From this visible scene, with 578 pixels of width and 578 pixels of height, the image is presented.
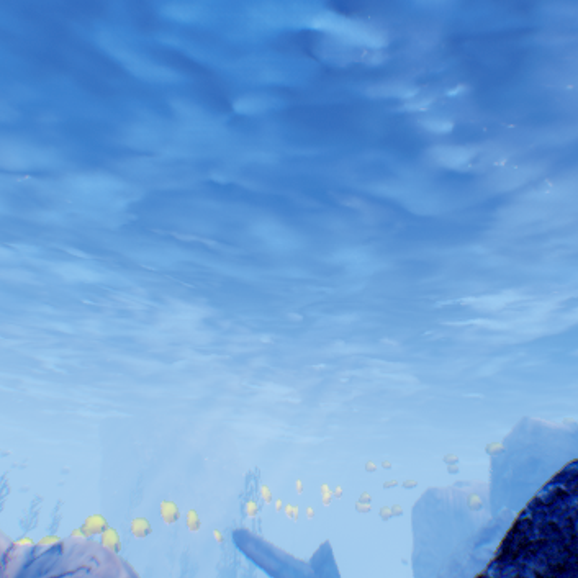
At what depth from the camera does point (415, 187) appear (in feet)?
45.0

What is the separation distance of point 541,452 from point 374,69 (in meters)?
14.0

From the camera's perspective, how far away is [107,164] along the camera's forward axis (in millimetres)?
14161

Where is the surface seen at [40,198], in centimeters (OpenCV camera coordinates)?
(-710, -268, 1602)

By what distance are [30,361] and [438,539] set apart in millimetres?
24131

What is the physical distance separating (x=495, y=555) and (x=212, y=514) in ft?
147

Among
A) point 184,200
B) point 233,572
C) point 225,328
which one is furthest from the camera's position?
point 233,572

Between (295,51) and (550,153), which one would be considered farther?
(550,153)

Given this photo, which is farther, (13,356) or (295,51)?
(13,356)

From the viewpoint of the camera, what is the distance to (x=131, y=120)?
12.5 meters

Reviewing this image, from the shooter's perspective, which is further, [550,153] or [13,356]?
[13,356]

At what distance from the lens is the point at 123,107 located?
39.8ft

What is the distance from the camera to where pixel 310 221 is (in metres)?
15.8

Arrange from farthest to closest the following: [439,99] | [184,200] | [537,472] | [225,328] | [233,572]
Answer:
[233,572], [225,328], [537,472], [184,200], [439,99]

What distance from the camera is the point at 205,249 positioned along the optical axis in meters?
18.0

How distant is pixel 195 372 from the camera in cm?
3201

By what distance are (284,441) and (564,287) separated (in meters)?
39.1

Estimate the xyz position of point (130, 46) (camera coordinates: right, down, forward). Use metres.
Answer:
(-3.08, -4.82, 10.53)

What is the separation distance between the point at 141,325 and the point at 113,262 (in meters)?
6.30

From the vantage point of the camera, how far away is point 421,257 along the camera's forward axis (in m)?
17.2

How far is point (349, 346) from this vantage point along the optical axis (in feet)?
84.8

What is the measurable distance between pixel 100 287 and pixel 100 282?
1.62 feet

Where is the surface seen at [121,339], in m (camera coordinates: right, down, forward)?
(-8.11, 2.41, 27.35)
